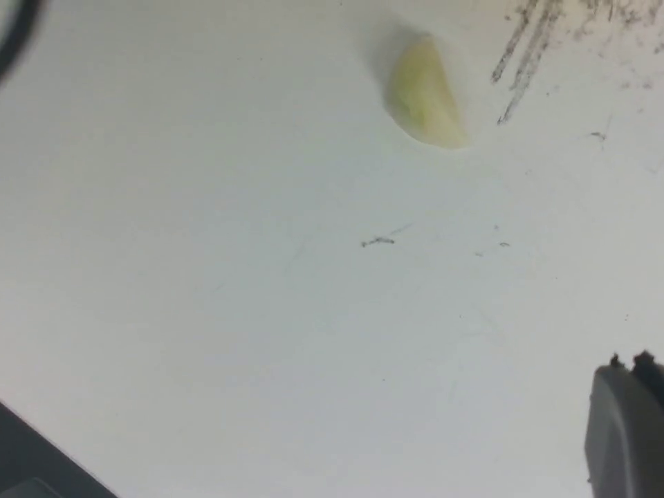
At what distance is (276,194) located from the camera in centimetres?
33.1

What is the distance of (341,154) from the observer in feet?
1.07

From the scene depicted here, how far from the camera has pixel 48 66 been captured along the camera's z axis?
0.36 metres

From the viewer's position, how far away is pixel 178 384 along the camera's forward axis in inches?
12.97

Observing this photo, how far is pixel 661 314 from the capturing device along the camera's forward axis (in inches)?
11.53

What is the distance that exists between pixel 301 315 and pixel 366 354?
39 mm

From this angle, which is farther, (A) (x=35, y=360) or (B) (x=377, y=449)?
(A) (x=35, y=360)

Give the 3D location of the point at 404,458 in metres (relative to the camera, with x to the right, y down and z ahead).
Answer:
(0.036, 0.103, 0.306)

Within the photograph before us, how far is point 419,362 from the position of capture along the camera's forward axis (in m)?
0.31

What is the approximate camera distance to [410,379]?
1.016ft

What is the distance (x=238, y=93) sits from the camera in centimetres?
33.9

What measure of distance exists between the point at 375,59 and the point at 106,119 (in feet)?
0.48

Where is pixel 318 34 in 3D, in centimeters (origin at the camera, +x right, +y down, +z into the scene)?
(-0.7, -11.3, 33.6)

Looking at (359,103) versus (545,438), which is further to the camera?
(359,103)

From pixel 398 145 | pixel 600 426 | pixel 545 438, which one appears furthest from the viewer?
pixel 398 145

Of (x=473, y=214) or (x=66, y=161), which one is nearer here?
(x=473, y=214)

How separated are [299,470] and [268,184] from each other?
14.7 centimetres

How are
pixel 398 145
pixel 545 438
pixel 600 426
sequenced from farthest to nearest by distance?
pixel 398 145, pixel 545 438, pixel 600 426

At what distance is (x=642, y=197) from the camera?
0.30m

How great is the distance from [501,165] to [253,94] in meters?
0.14

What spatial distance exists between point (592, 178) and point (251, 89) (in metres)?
0.18

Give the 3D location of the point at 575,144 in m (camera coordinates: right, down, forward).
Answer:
(0.122, -0.053, 0.308)

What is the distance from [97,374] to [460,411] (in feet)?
0.62
